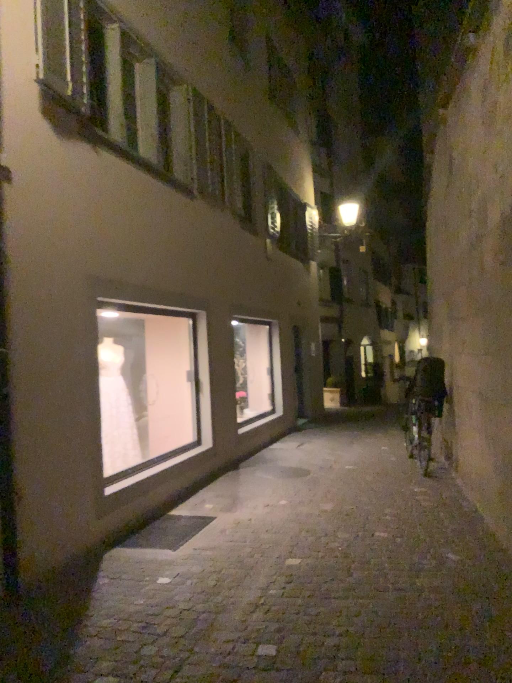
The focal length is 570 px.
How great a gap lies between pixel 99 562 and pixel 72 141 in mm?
3310

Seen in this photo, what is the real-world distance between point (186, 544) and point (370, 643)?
1.98 meters

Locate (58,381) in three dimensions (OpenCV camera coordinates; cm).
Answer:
(-150, 36, 439)

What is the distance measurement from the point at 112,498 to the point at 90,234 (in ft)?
7.45

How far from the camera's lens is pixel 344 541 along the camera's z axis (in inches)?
171

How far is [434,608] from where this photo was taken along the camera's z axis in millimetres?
3176

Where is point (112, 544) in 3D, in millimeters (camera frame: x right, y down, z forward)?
(-1155, 1699, 4625)

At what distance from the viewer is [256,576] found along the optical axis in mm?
3834

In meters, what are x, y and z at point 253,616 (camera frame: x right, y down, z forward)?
(-0.01, 1.62, 3.28)

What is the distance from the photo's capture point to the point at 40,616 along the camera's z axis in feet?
11.1

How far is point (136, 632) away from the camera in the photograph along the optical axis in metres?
3.18

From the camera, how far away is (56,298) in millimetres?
4398

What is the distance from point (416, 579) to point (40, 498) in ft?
8.55

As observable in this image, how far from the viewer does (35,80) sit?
4.17m

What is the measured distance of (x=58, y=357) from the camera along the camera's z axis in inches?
173

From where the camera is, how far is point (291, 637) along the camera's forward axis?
301cm
